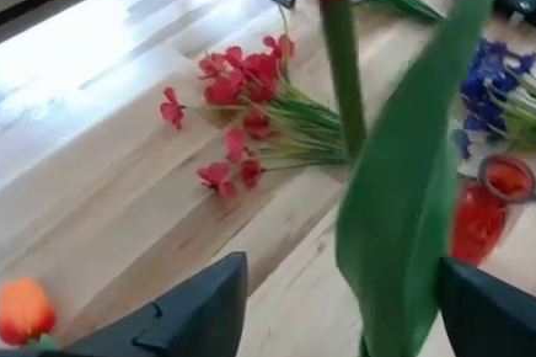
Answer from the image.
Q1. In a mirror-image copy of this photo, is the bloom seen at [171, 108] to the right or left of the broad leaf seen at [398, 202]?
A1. right

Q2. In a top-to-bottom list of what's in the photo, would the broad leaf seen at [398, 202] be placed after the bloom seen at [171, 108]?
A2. yes

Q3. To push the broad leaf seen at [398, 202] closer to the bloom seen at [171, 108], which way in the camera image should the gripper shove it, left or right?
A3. left

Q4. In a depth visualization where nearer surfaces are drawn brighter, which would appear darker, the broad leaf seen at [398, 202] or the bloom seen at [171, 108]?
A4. the bloom

